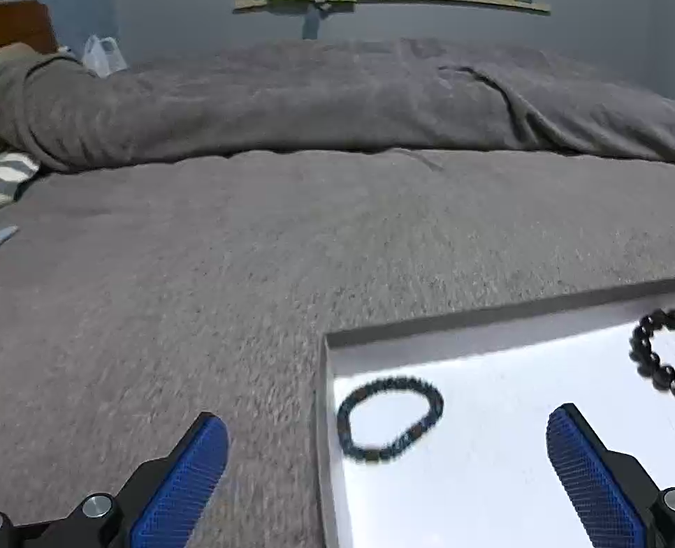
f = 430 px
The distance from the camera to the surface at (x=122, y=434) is 23.0 centimeters.
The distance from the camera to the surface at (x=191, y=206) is 51.6 centimeters.
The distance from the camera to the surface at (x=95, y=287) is 37.7 centimeters.
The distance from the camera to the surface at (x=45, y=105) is 71.7 centimeters.
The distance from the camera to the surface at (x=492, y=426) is 21.6 centimeters.
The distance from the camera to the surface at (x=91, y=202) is 58.0 centimeters.
